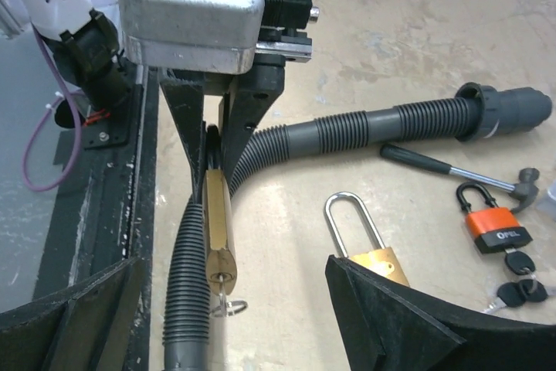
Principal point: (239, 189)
where is the small key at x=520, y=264 relative to the camera? answer as x, y, z in centimetres, using x right, y down, z forward. Answer: (27.6, 7.4, 32.4)
what's the x/y/z offset of the brass padlock from the fingertips in centimetres? camera axes: x right, y down, z forward Answer: (14.9, 3.8, 20.3)
